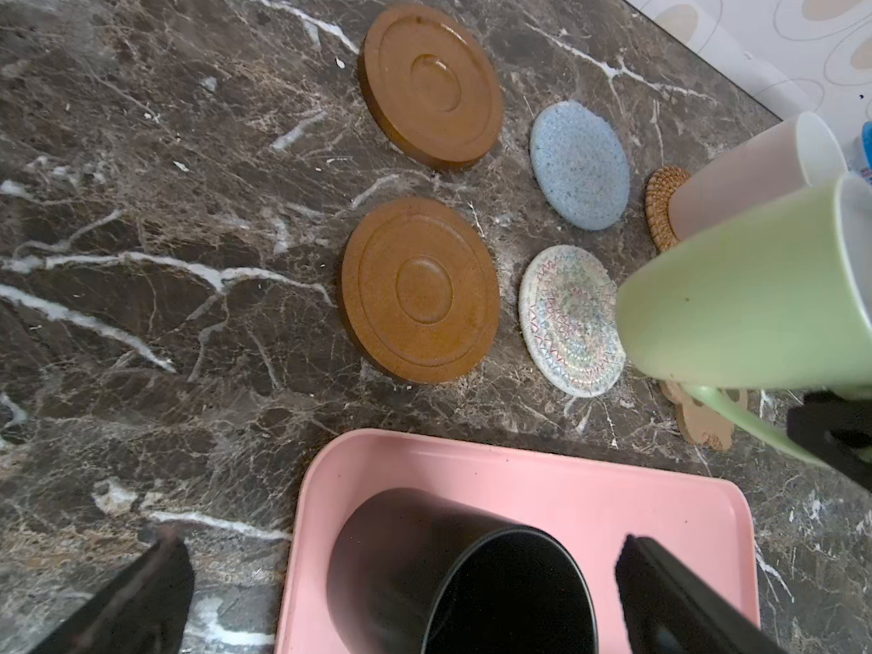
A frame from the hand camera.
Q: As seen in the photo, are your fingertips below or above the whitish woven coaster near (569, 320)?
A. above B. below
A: B. below
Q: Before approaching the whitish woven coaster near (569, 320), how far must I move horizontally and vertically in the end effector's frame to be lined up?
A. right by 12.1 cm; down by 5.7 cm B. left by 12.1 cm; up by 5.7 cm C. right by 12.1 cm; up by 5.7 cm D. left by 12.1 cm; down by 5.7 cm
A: A. right by 12.1 cm; down by 5.7 cm
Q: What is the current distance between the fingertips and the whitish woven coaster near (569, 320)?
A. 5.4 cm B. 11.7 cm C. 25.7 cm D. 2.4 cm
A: C. 25.7 cm
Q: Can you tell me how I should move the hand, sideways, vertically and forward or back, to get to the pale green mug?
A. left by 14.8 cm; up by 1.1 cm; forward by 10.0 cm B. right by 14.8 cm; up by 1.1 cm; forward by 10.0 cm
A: B. right by 14.8 cm; up by 1.1 cm; forward by 10.0 cm
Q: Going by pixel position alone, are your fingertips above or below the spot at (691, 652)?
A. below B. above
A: B. above
